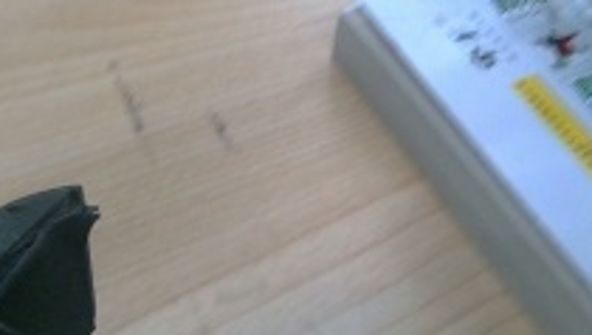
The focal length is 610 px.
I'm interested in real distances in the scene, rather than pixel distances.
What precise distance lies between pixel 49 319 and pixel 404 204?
107 millimetres

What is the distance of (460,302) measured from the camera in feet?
0.495

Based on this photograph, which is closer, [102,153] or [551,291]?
[551,291]

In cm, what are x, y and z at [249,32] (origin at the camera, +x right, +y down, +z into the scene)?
(-1.5, -4.4, 20.1)

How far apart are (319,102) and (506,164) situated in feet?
0.204

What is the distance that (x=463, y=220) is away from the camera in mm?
161

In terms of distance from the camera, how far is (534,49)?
0.173m

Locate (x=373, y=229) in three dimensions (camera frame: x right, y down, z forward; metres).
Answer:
(0.020, 0.016, 0.162)

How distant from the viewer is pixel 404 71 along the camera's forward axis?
0.539 ft

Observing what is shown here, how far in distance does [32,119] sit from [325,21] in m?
0.098

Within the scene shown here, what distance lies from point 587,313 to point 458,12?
0.091 m

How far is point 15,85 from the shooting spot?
183 mm

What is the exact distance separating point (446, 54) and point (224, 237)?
0.251 ft

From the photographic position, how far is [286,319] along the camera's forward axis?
14.6cm

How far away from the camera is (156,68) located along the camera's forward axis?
0.622 feet

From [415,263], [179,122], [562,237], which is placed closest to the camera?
[562,237]

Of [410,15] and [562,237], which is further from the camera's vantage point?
[410,15]

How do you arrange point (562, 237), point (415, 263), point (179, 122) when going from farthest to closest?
point (179, 122)
point (415, 263)
point (562, 237)

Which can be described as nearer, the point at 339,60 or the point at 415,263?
the point at 415,263

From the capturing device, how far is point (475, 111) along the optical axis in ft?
0.503

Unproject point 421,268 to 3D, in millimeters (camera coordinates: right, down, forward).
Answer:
(32, 26, 156)

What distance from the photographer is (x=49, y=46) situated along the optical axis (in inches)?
7.60
